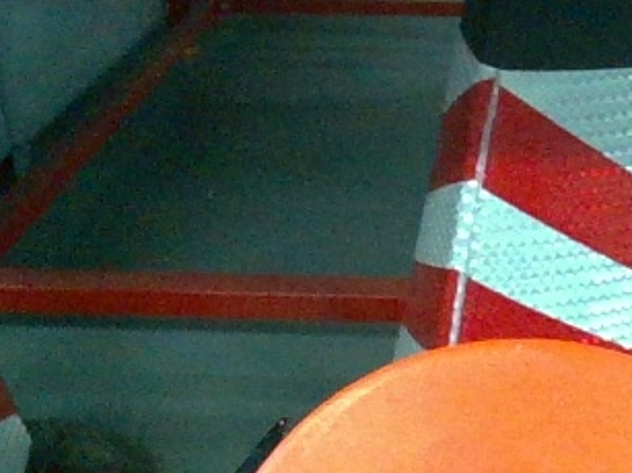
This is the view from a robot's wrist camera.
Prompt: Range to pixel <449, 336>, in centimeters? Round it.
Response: around 56 centimeters

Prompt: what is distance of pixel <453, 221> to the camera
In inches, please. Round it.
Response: around 21 inches

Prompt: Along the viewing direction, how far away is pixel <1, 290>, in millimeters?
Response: around 985 millimeters

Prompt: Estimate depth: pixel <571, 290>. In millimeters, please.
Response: around 541 millimeters

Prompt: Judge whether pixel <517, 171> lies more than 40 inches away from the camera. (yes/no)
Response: no

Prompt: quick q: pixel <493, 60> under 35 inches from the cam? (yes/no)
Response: yes

